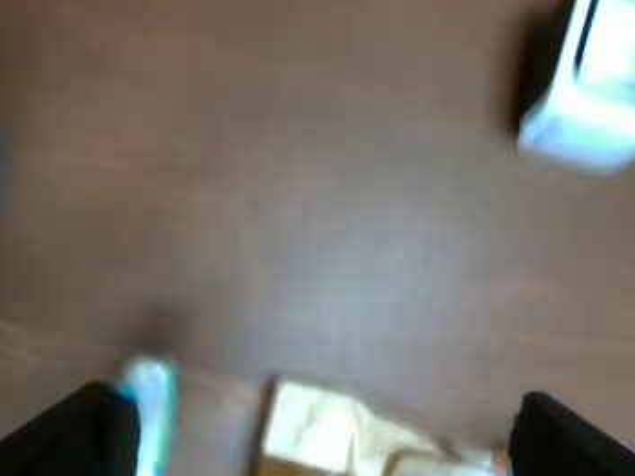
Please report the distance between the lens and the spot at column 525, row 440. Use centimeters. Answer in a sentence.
The camera sees the spot at column 525, row 440 at a depth of 9.3 cm.

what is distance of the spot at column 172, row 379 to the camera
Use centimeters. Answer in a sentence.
From the lens, the spot at column 172, row 379 is about 39.5 cm away.

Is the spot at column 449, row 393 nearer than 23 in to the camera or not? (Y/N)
Y

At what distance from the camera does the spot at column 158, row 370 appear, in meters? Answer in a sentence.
The spot at column 158, row 370 sits 0.355 m from the camera.

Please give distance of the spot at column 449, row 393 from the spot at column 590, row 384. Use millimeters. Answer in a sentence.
The distance of the spot at column 449, row 393 from the spot at column 590, row 384 is about 113 mm.

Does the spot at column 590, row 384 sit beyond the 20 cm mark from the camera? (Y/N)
Y

